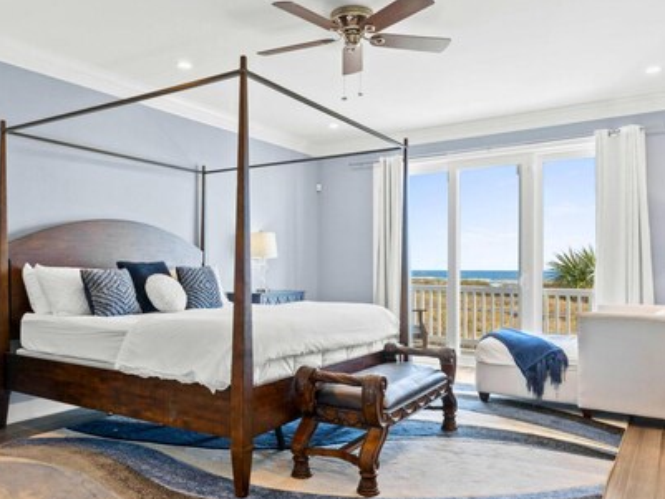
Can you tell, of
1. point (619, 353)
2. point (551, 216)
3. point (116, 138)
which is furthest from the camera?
point (551, 216)

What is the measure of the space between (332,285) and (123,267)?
10.9 ft

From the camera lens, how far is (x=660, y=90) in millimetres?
5257

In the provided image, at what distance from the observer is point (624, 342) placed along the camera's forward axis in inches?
156

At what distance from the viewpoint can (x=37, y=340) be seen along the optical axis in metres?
3.59

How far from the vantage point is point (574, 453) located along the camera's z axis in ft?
10.9

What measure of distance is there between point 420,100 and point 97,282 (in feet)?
11.2

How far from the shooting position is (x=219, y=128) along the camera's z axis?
19.1ft

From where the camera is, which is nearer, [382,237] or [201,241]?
[201,241]

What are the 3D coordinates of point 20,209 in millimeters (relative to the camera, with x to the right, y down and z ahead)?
(-2323, -295, 3990)

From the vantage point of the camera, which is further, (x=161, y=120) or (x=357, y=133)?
(x=357, y=133)

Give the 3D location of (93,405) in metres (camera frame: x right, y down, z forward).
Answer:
(-1.44, 0.94, 3.22)

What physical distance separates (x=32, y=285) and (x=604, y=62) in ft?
15.4

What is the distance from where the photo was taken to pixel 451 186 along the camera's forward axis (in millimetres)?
6519

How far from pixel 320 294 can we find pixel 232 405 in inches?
185

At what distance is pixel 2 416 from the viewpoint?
366cm

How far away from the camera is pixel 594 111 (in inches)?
223

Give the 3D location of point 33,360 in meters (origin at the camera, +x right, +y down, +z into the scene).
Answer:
(-1.99, 0.74, 3.53)

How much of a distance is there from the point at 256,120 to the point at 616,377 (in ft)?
14.0

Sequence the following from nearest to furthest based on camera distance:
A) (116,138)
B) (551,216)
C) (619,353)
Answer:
(619,353)
(116,138)
(551,216)

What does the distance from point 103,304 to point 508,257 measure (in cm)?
432

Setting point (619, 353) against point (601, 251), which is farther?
point (601, 251)

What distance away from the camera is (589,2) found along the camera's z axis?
3.52 m
